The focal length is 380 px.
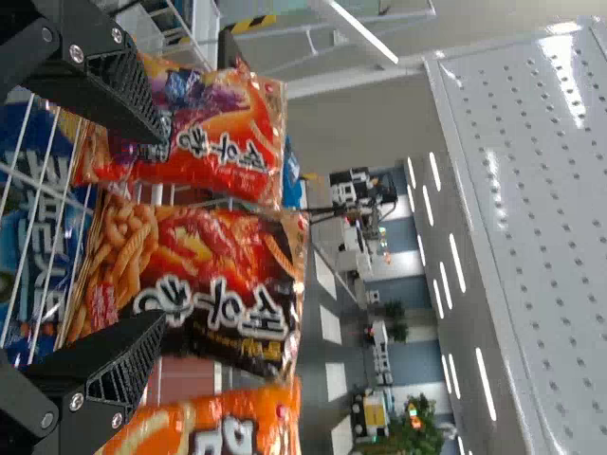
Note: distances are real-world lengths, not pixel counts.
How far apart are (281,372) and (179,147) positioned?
0.749ft

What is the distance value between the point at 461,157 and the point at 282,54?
1.712m

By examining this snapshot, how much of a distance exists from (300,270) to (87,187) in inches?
8.89

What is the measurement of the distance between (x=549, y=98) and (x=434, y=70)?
12.1cm

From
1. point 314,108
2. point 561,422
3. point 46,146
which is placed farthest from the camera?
point 314,108

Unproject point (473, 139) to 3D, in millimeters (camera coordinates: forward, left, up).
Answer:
(380, -170, 88)

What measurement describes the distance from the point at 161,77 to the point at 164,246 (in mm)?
168

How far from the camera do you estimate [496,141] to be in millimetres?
374

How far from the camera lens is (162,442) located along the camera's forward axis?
248 mm

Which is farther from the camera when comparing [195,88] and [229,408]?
[195,88]

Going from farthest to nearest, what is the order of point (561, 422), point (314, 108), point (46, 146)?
1. point (314, 108)
2. point (46, 146)
3. point (561, 422)

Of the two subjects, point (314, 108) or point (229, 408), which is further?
point (314, 108)

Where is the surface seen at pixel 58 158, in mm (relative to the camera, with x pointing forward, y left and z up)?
(358, 241, 65)

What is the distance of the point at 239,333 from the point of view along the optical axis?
0.319 m

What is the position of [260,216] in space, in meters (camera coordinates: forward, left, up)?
(0.363, 0.046, 0.008)

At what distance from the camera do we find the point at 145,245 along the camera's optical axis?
0.320 meters

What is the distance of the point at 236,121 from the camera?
376 mm

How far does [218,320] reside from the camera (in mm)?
316

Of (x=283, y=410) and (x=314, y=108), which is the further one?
(x=314, y=108)

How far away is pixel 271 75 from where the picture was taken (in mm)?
1889

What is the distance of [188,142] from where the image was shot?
357mm

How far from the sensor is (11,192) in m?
0.348

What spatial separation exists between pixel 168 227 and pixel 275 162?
12.9 cm
